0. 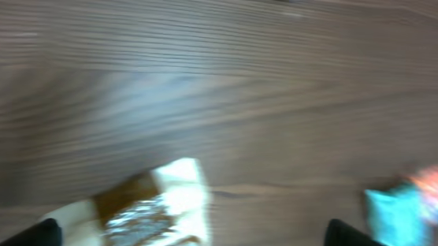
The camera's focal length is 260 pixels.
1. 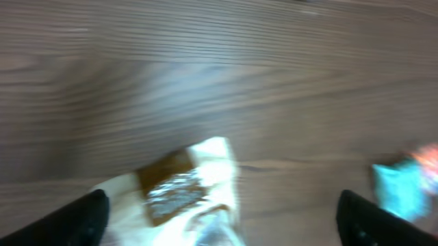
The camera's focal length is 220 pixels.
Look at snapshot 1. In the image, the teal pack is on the right.
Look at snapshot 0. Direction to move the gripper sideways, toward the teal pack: right.
